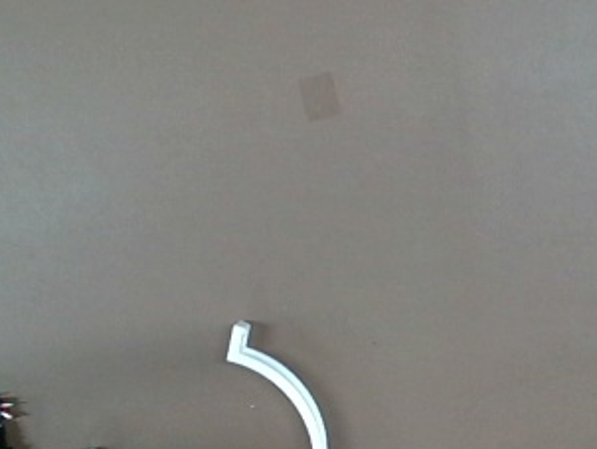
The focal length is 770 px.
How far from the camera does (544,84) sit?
516 millimetres

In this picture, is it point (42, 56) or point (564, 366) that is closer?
point (564, 366)

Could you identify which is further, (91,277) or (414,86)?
(91,277)

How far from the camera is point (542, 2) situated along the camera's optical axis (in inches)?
20.25

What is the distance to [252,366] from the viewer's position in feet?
1.777

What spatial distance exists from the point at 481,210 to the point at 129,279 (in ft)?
0.839

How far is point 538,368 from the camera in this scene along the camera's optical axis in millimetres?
523

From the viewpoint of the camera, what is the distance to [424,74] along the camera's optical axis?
0.528 metres

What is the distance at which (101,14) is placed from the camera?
21.99 inches

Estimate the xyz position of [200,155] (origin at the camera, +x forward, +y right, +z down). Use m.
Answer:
(0.552, -0.067, -0.048)

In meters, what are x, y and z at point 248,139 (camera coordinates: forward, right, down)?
(0.547, -0.034, -0.058)

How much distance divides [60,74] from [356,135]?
213mm

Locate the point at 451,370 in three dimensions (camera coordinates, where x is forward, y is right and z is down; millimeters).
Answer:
(532, 109, 104)

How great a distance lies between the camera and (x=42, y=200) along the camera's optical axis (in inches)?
22.48

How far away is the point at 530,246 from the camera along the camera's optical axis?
1.709 feet

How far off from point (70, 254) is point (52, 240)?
0.016 m

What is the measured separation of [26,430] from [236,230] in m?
0.220

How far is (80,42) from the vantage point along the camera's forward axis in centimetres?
56.2

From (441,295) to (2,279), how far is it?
0.319 metres

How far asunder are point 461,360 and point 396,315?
57 mm

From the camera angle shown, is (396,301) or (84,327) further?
(84,327)
